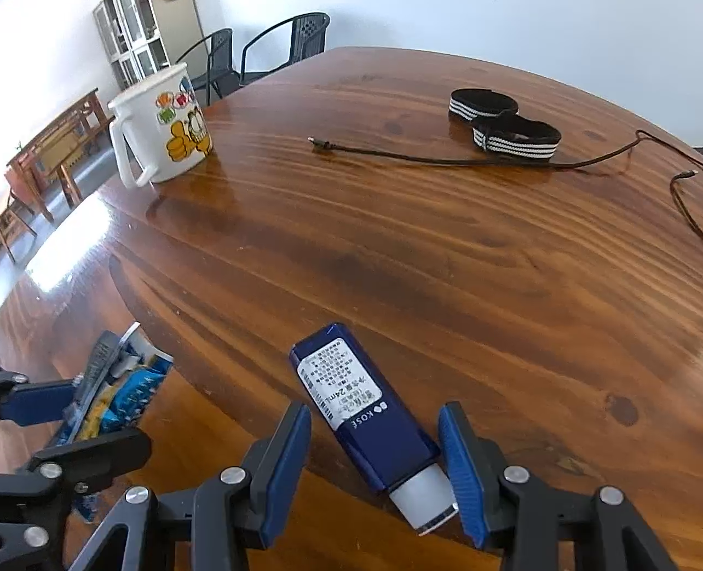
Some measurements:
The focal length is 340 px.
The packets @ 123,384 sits 11 centimetres from the camera.
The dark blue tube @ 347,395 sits 12 centimetres from the camera.
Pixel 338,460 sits 12 centimetres from the camera.
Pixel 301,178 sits 25 centimetres from the camera.
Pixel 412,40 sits 146 centimetres from the camera.
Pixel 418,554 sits 9 centimetres from the camera.
